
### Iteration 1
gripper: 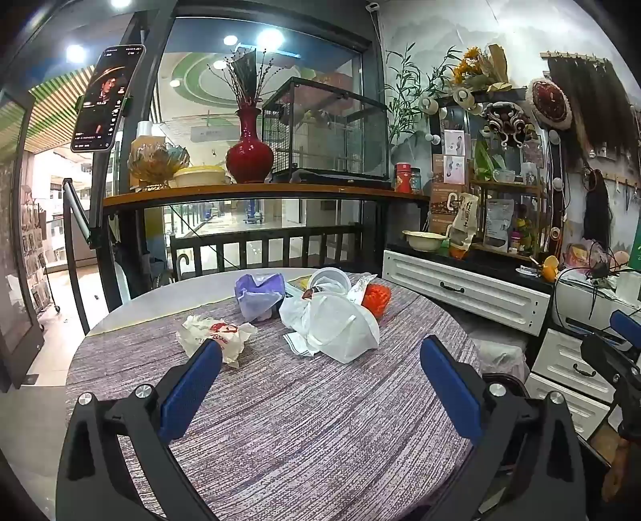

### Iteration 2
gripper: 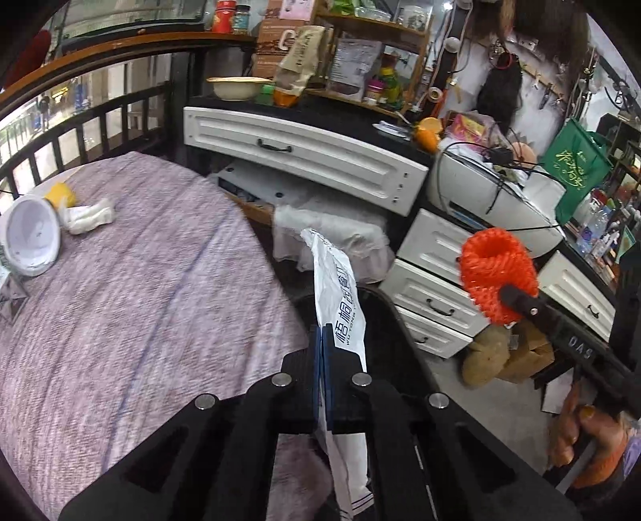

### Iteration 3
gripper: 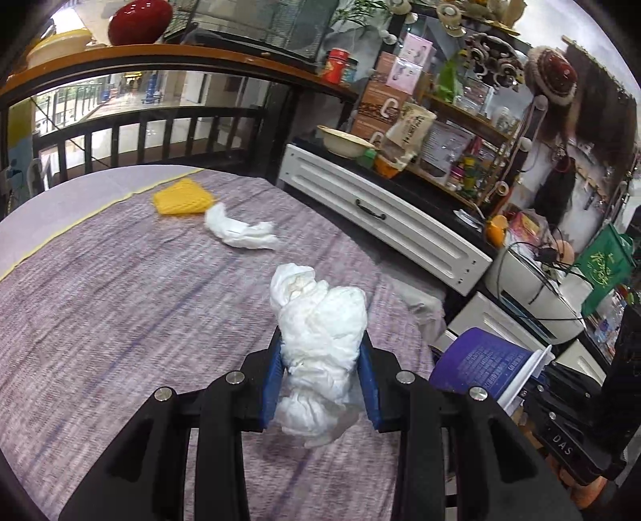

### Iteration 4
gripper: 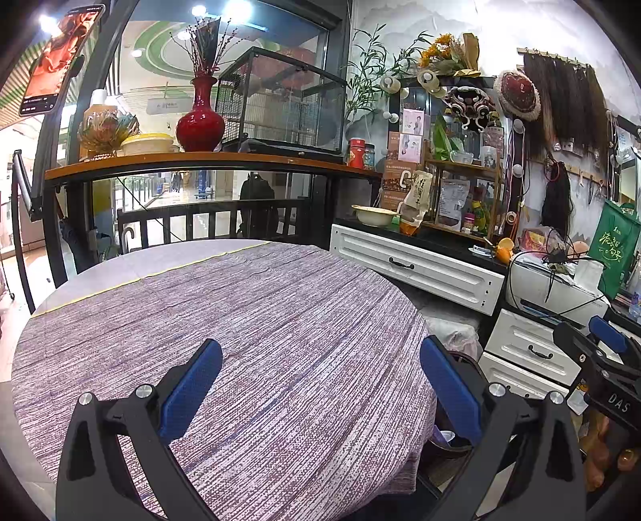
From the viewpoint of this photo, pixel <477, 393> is 6cm away.
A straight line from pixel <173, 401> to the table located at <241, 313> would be 31cm long.
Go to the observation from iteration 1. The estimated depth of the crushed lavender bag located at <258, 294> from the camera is 43cm.
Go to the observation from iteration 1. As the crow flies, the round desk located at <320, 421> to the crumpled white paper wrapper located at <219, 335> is 17cm.
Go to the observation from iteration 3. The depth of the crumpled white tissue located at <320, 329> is 10cm.
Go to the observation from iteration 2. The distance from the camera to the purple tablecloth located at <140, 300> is 16cm.
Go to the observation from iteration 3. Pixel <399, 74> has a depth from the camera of 71cm.
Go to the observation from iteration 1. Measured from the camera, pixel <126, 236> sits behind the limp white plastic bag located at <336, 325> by 52cm.
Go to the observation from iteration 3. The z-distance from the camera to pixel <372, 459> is 15cm.
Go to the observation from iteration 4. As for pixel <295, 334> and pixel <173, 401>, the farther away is pixel <295, 334>.
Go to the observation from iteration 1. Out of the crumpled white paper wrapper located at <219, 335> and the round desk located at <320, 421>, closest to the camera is the round desk.
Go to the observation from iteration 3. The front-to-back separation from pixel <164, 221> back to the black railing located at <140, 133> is 48cm.
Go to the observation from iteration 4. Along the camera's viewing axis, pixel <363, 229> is 104cm out.
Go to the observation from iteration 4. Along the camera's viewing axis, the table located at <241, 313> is 36cm out.
